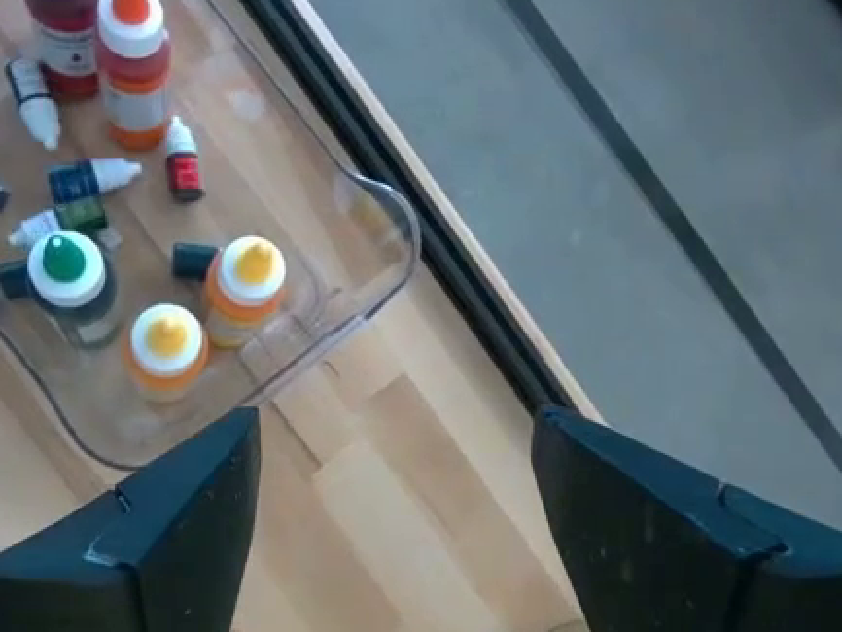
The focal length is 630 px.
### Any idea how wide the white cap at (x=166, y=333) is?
2.8 cm

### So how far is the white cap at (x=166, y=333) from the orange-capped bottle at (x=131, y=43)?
13.3 cm

